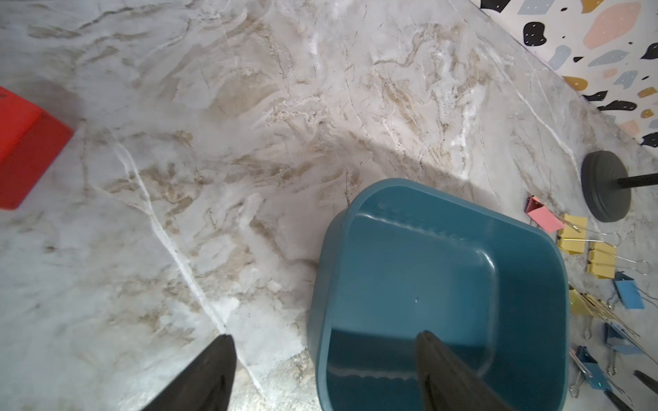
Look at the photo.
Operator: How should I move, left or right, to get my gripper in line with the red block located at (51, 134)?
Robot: Left.
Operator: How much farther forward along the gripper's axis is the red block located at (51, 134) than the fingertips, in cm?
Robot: ~8.6 cm.
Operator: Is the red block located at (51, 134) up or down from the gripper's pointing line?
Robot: Up.
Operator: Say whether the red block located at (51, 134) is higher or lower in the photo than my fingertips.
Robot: Higher.
